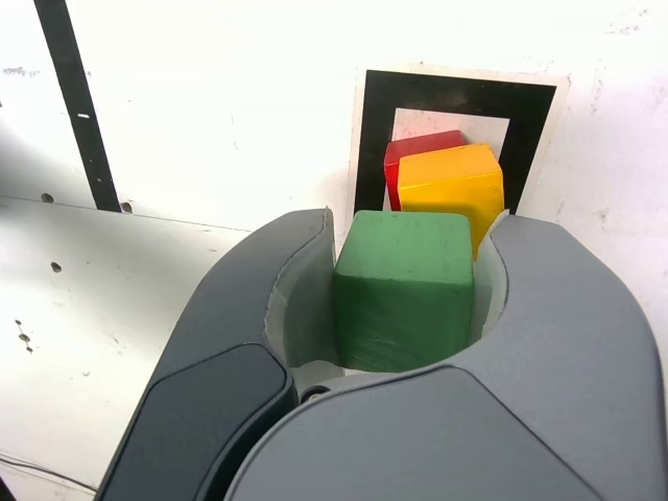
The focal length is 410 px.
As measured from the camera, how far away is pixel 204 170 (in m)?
0.265

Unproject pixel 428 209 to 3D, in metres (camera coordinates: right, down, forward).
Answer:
(0.040, -0.017, 0.167)

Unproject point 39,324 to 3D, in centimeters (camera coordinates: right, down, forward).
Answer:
(-27.6, 6.9, 38.1)

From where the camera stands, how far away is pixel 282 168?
0.255 metres

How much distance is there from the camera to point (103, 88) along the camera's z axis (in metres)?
0.247

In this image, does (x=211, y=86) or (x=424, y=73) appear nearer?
(x=424, y=73)

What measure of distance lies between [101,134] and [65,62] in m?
0.044

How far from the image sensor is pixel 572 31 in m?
0.192

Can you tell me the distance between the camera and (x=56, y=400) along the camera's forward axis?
1.469 feet

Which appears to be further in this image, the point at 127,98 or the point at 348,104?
the point at 127,98

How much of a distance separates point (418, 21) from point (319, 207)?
118 mm

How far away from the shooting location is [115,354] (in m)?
0.384

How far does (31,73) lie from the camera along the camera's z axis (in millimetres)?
251

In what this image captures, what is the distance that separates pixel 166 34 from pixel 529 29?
19.0 cm

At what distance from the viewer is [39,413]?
0.471m

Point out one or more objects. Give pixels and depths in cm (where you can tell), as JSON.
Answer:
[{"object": "yellow cube", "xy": [451, 188], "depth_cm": 16.1}, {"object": "red cube", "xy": [418, 146]}, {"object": "green cube", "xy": [404, 287]}]

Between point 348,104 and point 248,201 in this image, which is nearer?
point 348,104

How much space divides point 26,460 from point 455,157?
671 millimetres
